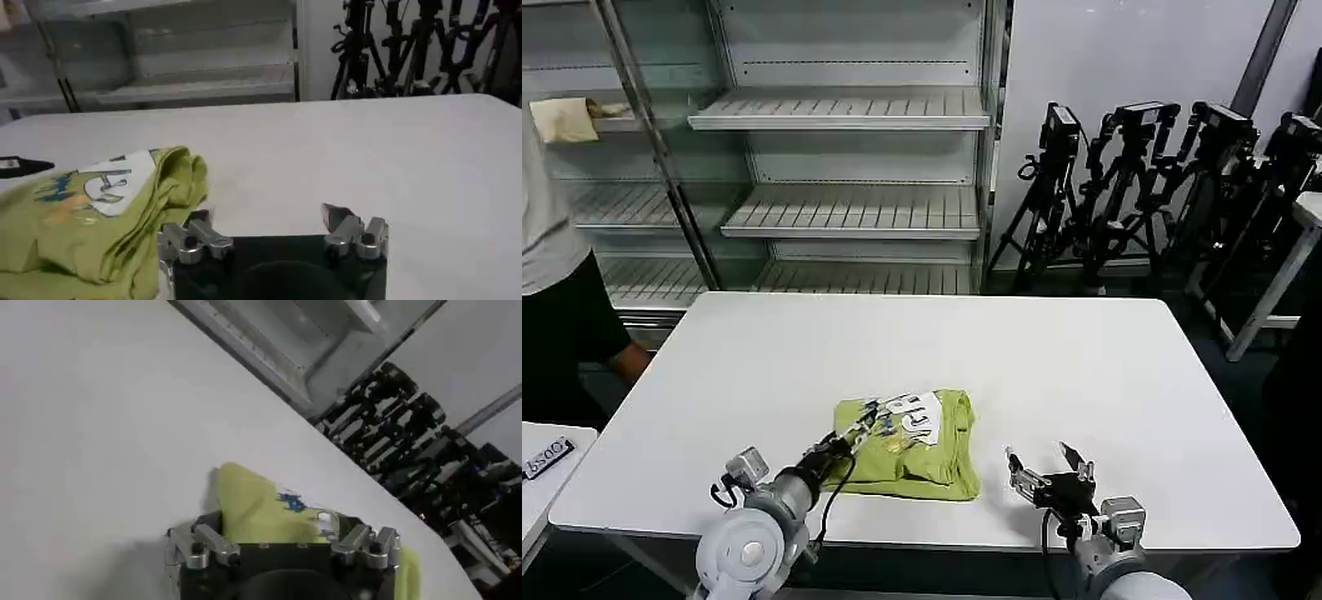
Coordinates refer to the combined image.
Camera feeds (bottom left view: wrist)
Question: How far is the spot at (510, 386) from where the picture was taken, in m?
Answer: 1.588 meters

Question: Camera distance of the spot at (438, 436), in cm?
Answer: 146.2 centimeters

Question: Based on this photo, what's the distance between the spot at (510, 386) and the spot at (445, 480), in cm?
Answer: 75.7 centimeters

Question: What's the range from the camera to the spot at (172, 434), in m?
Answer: 0.251 meters

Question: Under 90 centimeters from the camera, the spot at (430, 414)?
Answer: no

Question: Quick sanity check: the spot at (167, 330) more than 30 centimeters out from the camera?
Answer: yes

